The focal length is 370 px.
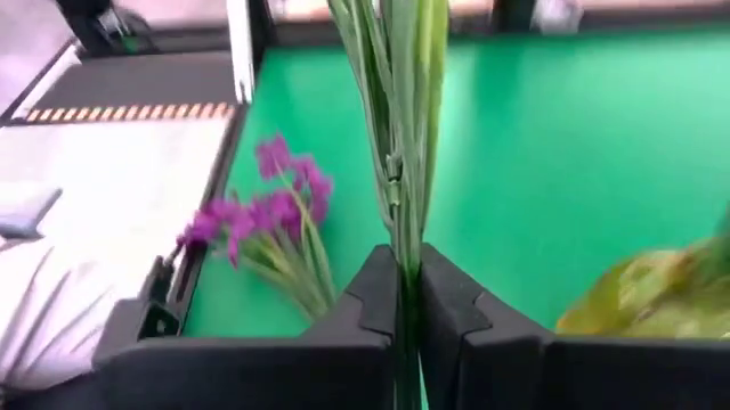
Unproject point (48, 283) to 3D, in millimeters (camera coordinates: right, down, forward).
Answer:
(-433, 111, 501)

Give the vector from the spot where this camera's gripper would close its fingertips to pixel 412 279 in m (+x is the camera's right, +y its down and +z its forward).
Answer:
(0.002, 0.001, -0.016)

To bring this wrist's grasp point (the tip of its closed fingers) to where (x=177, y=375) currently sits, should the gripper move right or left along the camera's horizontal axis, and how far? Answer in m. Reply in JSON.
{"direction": "left", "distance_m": 0.028}

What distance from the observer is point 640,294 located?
21.2cm

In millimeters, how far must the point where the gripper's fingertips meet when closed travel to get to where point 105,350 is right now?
217

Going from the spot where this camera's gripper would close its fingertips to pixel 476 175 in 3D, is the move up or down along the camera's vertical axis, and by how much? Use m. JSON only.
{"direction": "up", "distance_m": 0.045}

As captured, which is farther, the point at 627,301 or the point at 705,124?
the point at 705,124

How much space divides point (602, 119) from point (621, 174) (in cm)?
8.4

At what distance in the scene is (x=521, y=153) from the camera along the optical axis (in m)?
0.382

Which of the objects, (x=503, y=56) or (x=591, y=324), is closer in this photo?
(x=591, y=324)

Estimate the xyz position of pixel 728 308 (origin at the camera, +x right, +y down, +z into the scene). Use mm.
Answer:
(189, 55, 190)

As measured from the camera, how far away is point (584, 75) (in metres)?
0.453

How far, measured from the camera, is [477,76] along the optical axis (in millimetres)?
465

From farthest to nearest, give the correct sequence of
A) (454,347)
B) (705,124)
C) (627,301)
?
(705,124) → (627,301) → (454,347)

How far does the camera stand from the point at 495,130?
0.406 metres

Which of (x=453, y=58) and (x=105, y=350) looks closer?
(x=105, y=350)

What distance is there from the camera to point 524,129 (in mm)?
404

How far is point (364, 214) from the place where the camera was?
347 millimetres

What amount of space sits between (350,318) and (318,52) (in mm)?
517

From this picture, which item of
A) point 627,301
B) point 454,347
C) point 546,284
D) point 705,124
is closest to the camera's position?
point 454,347

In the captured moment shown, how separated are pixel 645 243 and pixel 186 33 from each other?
0.634 metres

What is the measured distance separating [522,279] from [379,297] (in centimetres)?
26.1

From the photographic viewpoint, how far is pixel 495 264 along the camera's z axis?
30.7 centimetres

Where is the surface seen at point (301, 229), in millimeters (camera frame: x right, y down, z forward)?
(-54, 23, 320)

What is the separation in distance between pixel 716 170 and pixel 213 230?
48.0 cm

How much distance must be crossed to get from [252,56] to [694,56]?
566mm

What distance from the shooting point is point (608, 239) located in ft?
1.027
